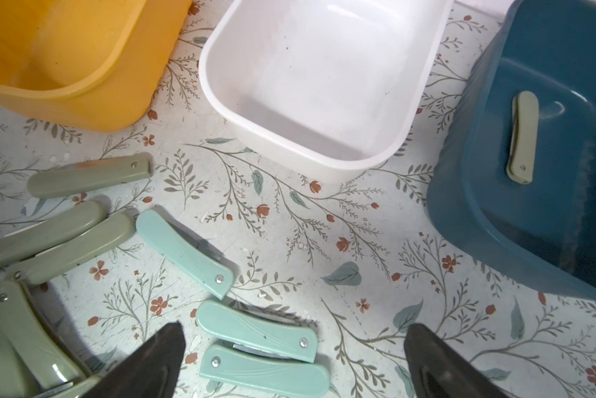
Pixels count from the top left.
If you crop this photo a little at a time from the top edge, which of the teal knife at [213, 275] or the sage-green knife at [85, 176] gets cut off first?
(a) the sage-green knife
(b) the teal knife

(a)

If the sage-green knife at [85, 176] were nudged slightly rightward in the image, would it get farther sideways from the teal knife at [213, 275]?
(a) no
(b) yes

(a)

Which side of the teal knife at [213, 275], left or right from the camera's view, is farther from the sage-green knife at [85, 176] for a hand to reach in?
(a) left
(b) right

(b)

Looking at this photo directly, which side of the picture is the yellow box at [66, 61] on, right or left?
(a) left
(b) right

(a)

